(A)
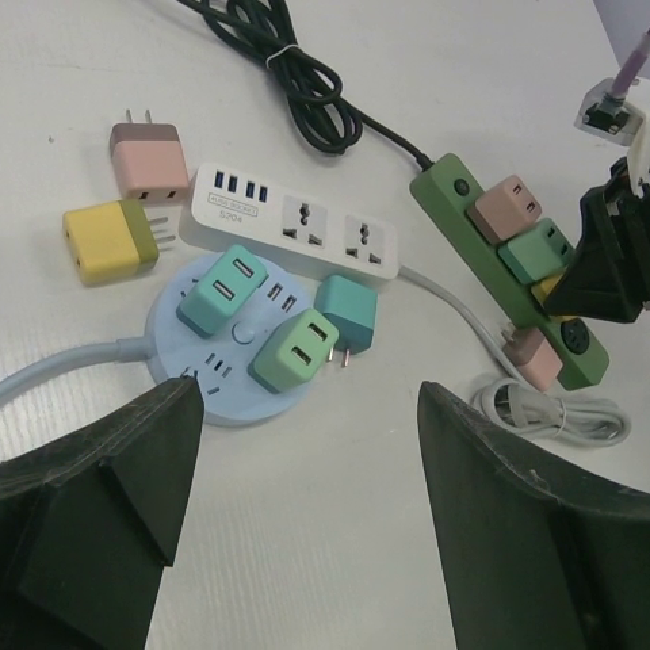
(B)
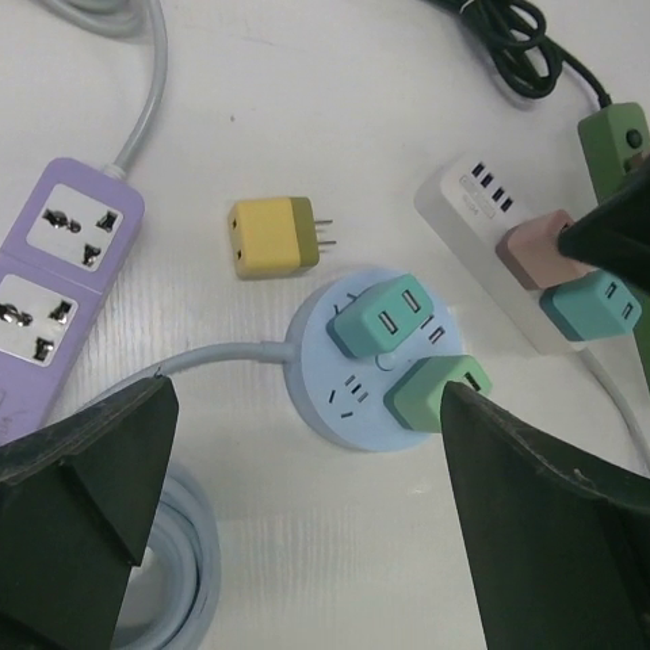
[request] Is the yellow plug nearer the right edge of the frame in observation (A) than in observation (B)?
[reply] no
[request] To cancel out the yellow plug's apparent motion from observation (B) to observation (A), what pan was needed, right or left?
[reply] left
